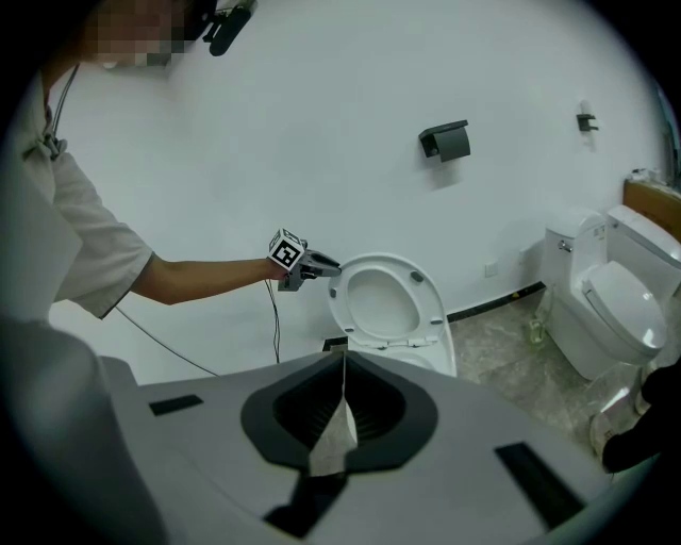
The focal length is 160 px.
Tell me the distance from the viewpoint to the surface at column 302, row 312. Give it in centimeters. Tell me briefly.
113.0 cm, roughly.

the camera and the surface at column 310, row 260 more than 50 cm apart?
No

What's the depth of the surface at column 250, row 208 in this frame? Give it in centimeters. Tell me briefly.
Looks like 76.8 cm.

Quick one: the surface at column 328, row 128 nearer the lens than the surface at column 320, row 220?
Yes

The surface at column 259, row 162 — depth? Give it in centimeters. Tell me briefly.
Approximately 63.3 cm.

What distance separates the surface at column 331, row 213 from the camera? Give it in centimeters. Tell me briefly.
Around 72.9 cm.

